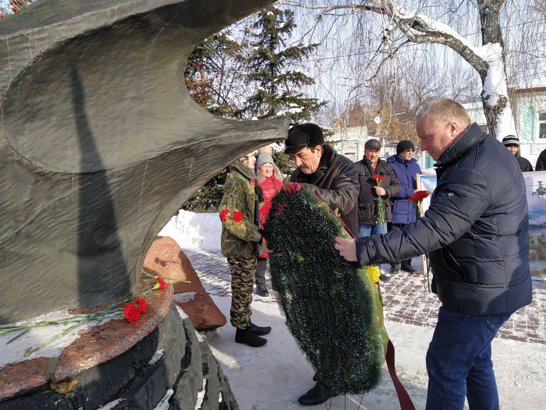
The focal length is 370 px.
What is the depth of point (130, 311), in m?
1.64
